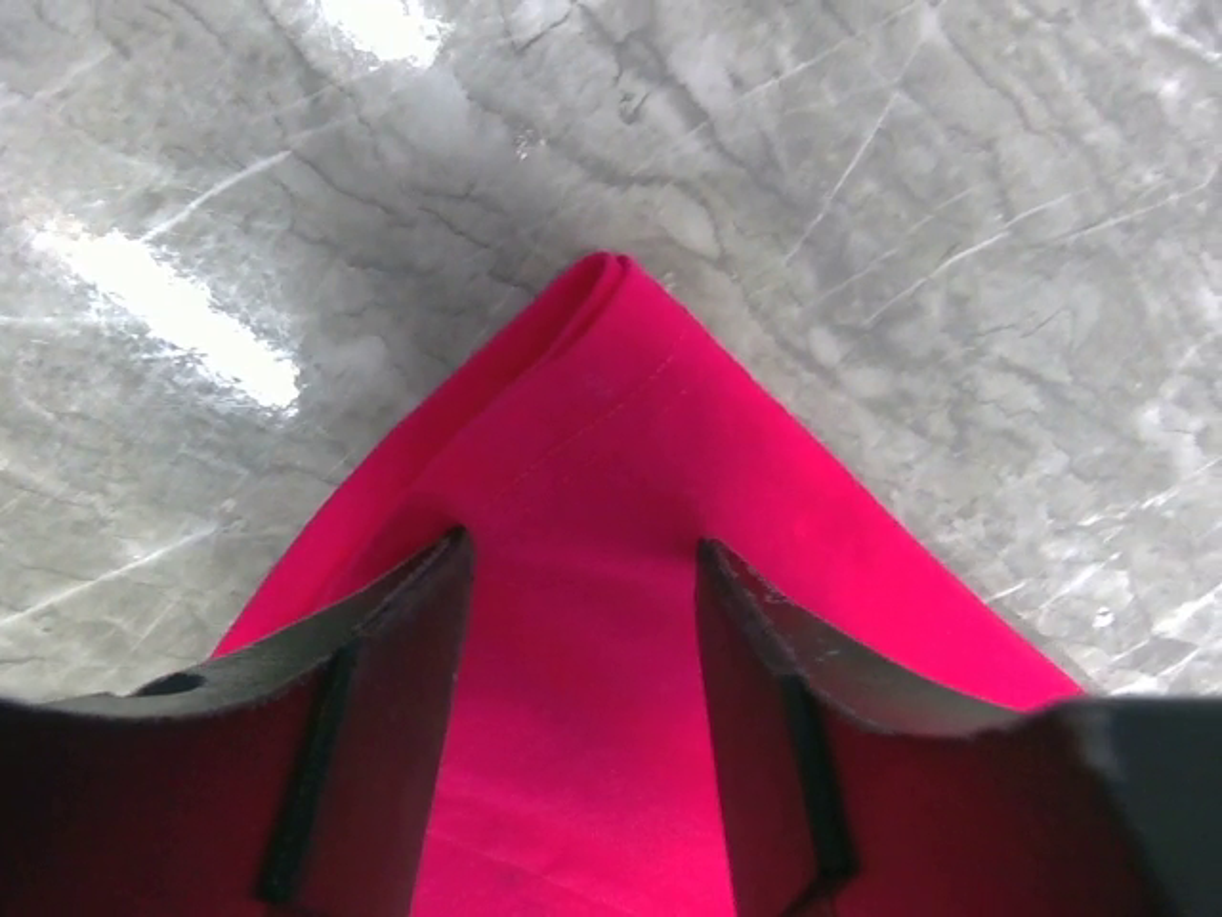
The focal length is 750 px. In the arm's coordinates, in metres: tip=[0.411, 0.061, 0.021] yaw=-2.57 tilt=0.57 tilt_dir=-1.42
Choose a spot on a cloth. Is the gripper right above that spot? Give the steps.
Cloth: at (600, 440)
Where the gripper would land: (573, 539)
Gap right in the picture ≈ 0.005 m
Gap up in the picture ≈ 0.021 m
Picture right, in the arm's axes = (cos(yaw), sin(yaw)) = (cos(-2.57), sin(-2.57)) = (-0.841, -0.541)
Picture up, in the arm's axes = (-sin(yaw), cos(yaw)) = (0.541, -0.841)
Move = gap right × picture right + gap up × picture up = 0.005 × (-0.841, -0.541) + 0.021 × (0.541, -0.841) = (0.007, -0.020) m
Goal = tip + move = (0.411, 0.061) + (0.007, -0.020) = (0.418, 0.041) m
Distance to move = √(0.007² + (-0.020)²) = 0.021 m
Lined up (within 0.02 m)? 0.021 ≥ 0.02, so no
